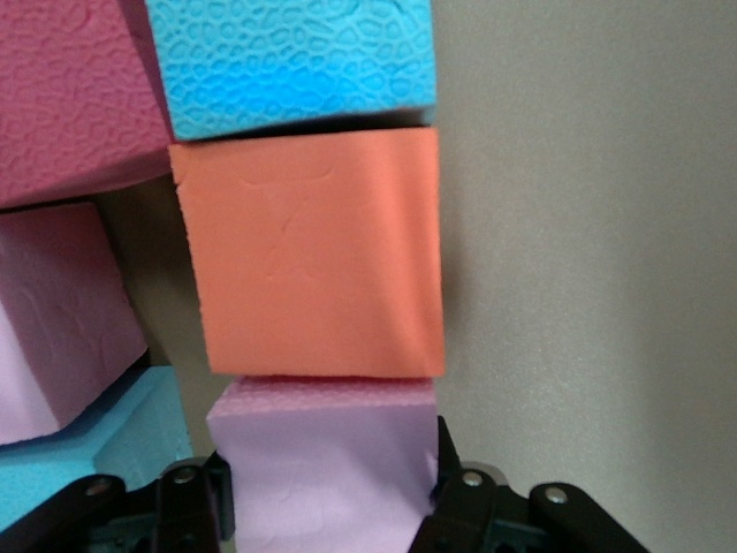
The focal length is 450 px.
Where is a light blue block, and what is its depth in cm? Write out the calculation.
Location: (294, 58)
Edges: (160, 70), (434, 70)
Size in the image = 434 - 160 = 274 px
Physical size: about 5.9 cm
Depth = focal length * physical size / size in the image = 450 * 5.9 / 274 = 9.7 cm
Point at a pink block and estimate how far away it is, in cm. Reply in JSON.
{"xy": [323, 455], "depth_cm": 11.3}
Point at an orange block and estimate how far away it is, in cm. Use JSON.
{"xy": [311, 254], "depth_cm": 10.5}
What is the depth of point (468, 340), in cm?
16.9
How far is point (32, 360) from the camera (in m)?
0.124
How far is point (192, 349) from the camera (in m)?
0.182
